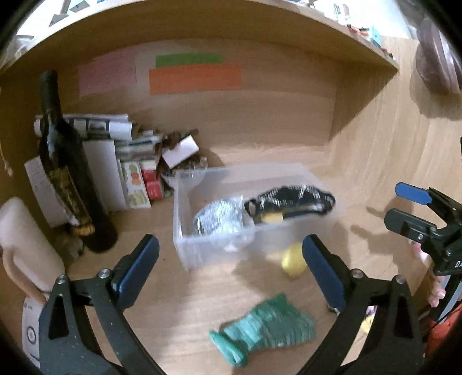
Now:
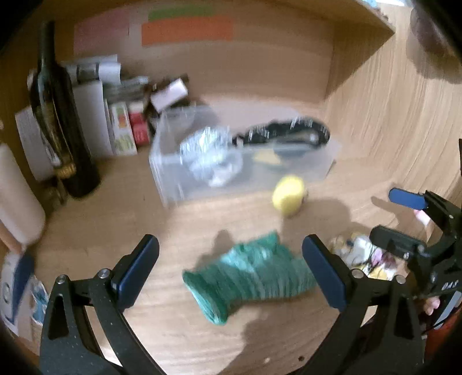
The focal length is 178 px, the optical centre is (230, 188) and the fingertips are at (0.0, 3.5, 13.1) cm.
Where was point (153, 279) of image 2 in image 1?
[181, 333]
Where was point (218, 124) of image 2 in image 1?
[231, 193]
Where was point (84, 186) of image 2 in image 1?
[102, 242]
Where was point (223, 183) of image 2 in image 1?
[238, 249]
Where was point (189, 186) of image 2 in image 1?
[207, 252]
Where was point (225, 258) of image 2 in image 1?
[242, 317]
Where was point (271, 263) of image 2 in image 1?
[279, 319]
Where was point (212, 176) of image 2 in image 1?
[228, 244]
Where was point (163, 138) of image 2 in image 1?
[180, 206]
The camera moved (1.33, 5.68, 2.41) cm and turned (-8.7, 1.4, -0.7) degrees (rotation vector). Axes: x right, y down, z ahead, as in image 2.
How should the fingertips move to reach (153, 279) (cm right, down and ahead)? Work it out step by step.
Same point in image 1: (181, 333)
Lens distortion: too large to triangulate
Depth by eye ≈ 15.0 cm
Right of the camera ≈ -7.8 cm
Down from the camera ≈ 9.2 cm
From the fingertips = (right, down, depth) - fingertips = (-7.8, 9.2, 15.0) - (0.0, 3.5, 13.1) = (-7.8, 5.7, 1.9) cm
Between the fingers? no
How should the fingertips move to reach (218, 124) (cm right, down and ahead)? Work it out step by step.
Same point in image 1: (231, 193)
Lens distortion: too large to triangulate
Depth by eye ≈ 32.4 cm
Right of the camera ≈ -2.4 cm
Down from the camera ≈ -12.2 cm
From the fingertips = (right, down, depth) - fingertips = (-2.4, -12.2, 32.4) - (0.0, 3.5, 13.1) = (-2.4, -15.7, 19.3) cm
Between the fingers? no
